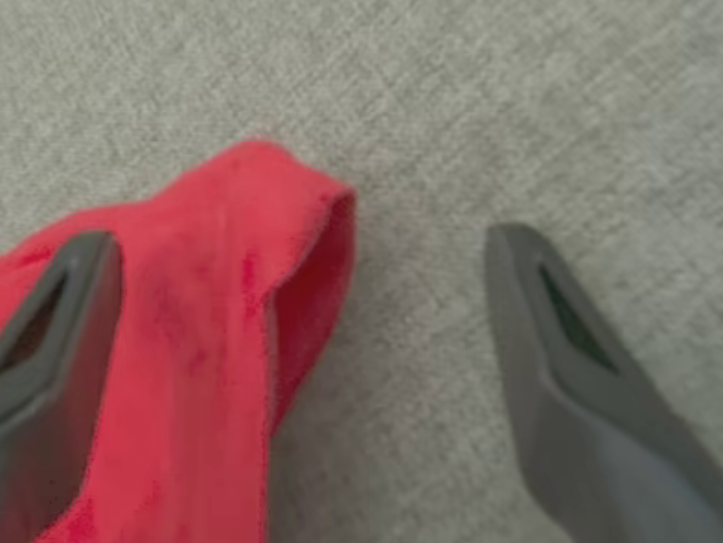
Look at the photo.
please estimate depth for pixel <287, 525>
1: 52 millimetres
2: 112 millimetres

2: 112 millimetres

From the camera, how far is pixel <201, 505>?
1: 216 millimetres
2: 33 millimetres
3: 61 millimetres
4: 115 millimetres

4: 115 millimetres

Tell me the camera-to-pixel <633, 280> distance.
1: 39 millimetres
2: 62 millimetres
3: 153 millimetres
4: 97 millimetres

4: 97 millimetres

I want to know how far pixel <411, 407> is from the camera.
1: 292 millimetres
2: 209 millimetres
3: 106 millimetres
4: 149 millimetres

3: 106 millimetres

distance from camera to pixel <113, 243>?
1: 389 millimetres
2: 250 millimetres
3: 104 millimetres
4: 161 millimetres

3: 104 millimetres

